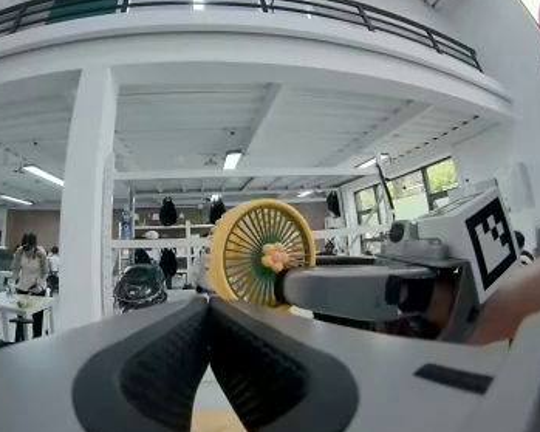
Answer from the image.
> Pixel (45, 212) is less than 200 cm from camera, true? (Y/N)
N
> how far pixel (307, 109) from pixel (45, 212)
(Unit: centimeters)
~641 cm
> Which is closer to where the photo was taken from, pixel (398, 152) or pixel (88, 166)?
pixel (88, 166)
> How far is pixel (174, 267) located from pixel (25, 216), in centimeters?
~588 cm
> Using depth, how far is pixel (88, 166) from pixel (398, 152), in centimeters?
~561 cm
